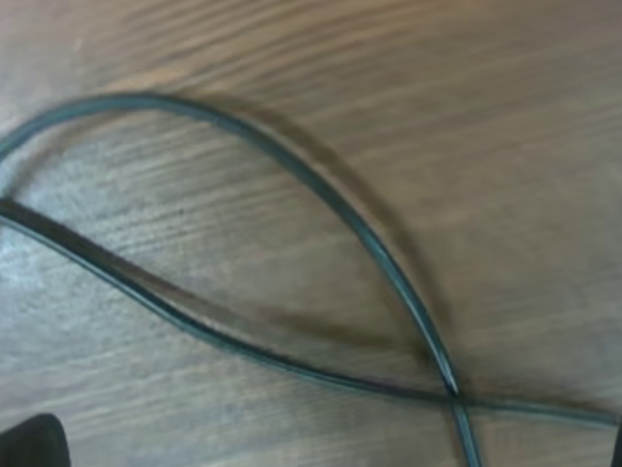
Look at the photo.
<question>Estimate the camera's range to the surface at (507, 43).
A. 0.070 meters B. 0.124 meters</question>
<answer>B</answer>
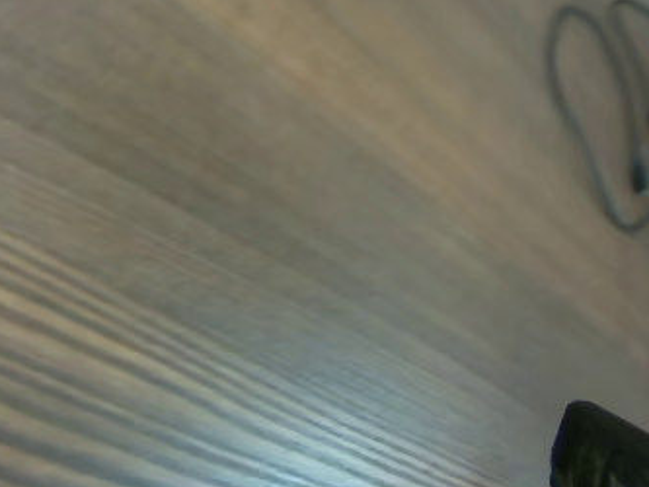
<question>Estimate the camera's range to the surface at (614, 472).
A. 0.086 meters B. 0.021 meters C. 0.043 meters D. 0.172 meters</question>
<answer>A</answer>
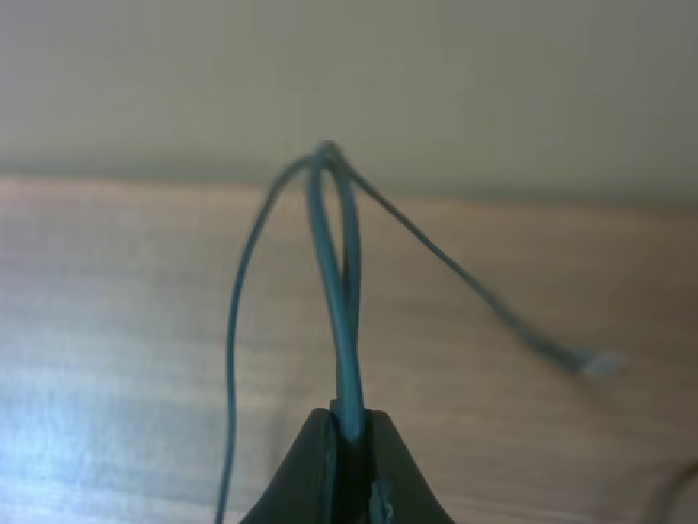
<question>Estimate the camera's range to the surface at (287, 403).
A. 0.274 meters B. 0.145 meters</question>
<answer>A</answer>
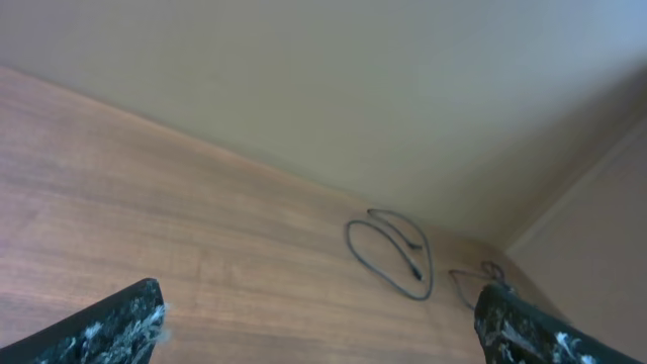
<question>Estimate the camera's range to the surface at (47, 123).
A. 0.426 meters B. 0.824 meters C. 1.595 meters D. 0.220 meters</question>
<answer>A</answer>
